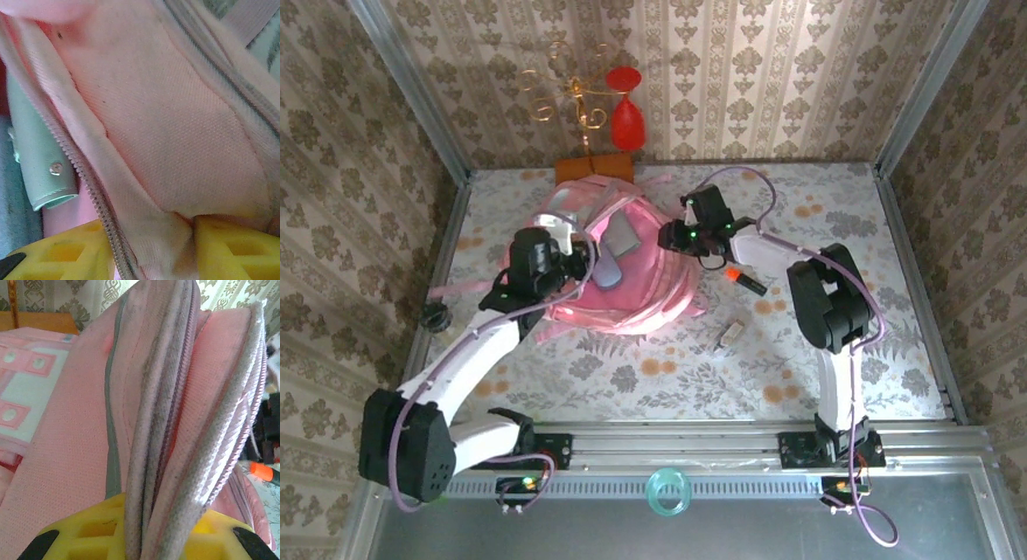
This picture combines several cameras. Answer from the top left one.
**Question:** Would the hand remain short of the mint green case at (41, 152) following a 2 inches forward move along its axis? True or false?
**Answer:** false

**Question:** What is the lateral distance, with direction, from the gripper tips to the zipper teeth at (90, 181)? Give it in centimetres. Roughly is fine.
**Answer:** left 2 centimetres

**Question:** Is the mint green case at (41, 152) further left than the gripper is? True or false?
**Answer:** true

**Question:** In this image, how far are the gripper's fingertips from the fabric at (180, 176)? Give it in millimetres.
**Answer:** 34 millimetres

